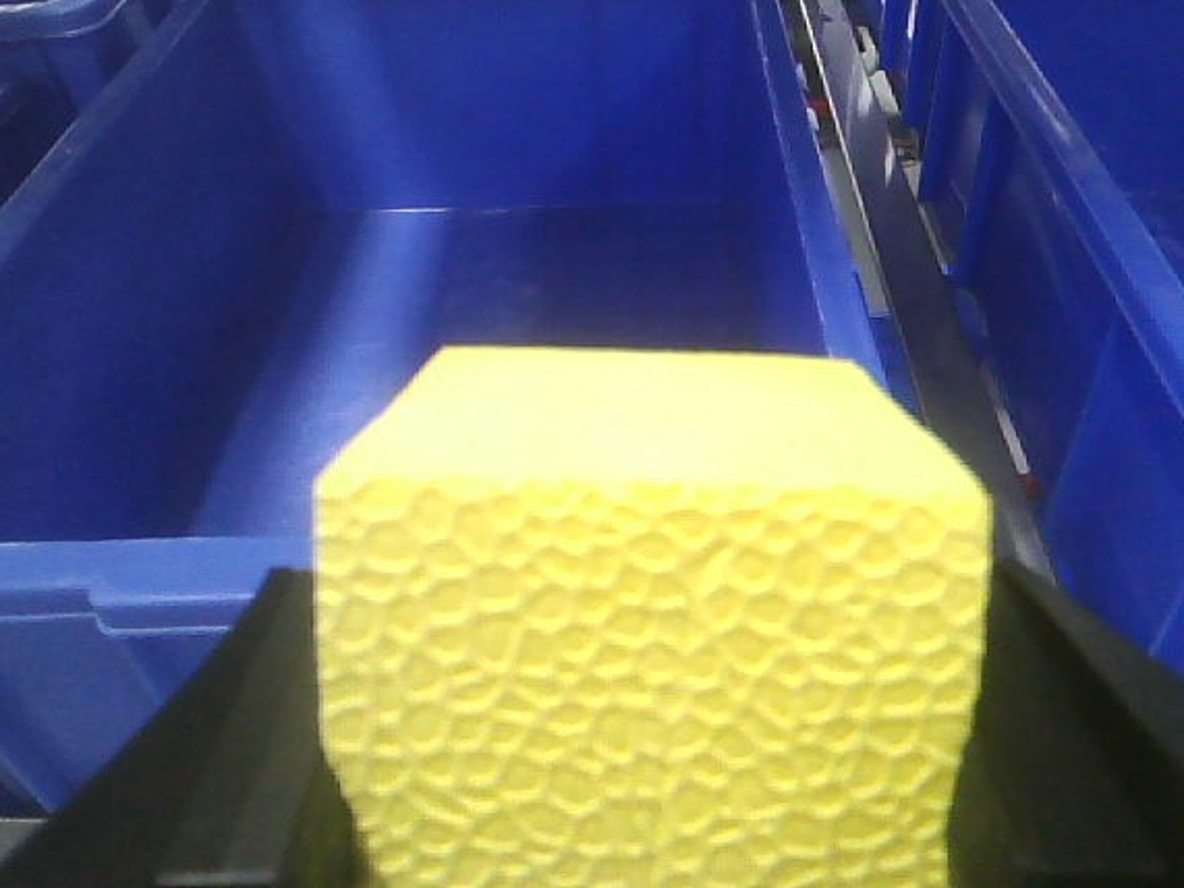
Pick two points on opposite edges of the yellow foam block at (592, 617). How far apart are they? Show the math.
Physical size ≈ 5.3 cm
Opposite edges: (316, 617), (985, 617)
Apparent size = 985 − 316 = 669 px
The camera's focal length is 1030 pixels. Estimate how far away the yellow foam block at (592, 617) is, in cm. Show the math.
Distance = focal length × physical size ÷ apparent size = 1030 × 5.3 ÷ 669 = 8.2 cm
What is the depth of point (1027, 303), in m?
0.525
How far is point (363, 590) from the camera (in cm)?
7.8
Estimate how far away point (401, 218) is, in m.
0.738
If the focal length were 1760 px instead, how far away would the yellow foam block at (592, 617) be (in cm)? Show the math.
Distance = focal length × physical size ÷ apparent size = 1760 × 5.3 ÷ 669 = 13.9 cm
